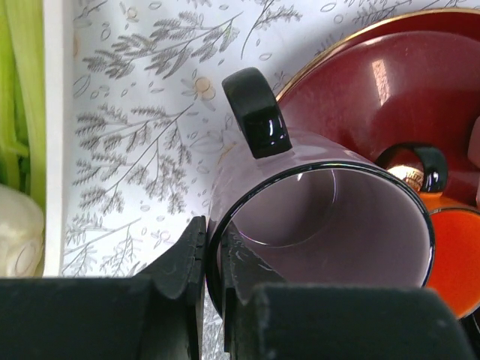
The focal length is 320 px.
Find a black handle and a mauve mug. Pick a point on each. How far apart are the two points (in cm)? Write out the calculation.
Black handle: pixel (243, 100), depth ≈ 12.2 cm
Mauve mug: pixel (329, 217), depth ≈ 18.8 cm
Offset across the image ≈ 7.6 cm
Depth offset = 18.8 - 12.2 = 6.6 cm
Total distance = √(offset across the image² + depth offset²) = √(7.6² + 6.6²) = 10.1 cm
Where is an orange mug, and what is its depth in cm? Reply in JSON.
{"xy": [464, 275], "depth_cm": 22.5}
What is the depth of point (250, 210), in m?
0.19
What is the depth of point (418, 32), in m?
0.24
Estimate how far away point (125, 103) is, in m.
0.24
